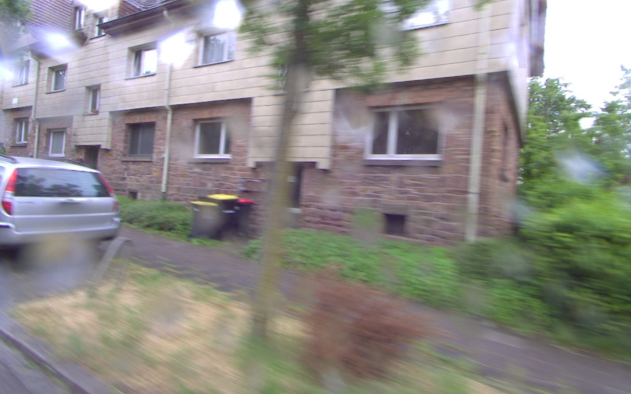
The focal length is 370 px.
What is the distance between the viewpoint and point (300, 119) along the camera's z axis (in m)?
3.13

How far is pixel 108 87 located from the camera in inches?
553

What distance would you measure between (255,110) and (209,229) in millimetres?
3461

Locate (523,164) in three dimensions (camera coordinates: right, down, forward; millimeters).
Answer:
(8567, -1280, 15022)

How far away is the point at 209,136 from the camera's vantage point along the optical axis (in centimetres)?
1334

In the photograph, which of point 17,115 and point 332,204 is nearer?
point 332,204

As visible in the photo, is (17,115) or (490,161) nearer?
(490,161)

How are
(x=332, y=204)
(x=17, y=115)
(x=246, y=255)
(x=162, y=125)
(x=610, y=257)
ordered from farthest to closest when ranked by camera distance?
(x=17, y=115)
(x=162, y=125)
(x=332, y=204)
(x=246, y=255)
(x=610, y=257)

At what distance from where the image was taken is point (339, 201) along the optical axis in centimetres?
876

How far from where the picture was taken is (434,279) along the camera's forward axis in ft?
18.5

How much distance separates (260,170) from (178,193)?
3416mm

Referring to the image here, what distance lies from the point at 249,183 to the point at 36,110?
13.3 meters

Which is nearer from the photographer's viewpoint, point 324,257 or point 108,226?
point 108,226

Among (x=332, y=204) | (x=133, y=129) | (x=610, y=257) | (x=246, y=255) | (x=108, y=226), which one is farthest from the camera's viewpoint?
(x=133, y=129)

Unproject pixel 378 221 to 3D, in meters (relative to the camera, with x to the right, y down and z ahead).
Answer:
(1.41, 0.54, 8.22)

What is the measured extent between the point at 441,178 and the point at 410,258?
2.03 meters

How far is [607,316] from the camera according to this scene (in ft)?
14.3

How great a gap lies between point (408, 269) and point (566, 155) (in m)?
8.72

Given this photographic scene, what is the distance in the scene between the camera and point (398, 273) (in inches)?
231

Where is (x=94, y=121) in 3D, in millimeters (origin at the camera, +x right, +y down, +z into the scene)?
(-8486, -2767, 14509)

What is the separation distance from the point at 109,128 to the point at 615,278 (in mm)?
15292

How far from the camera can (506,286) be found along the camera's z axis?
212 inches

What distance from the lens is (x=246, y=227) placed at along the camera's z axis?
9828 millimetres
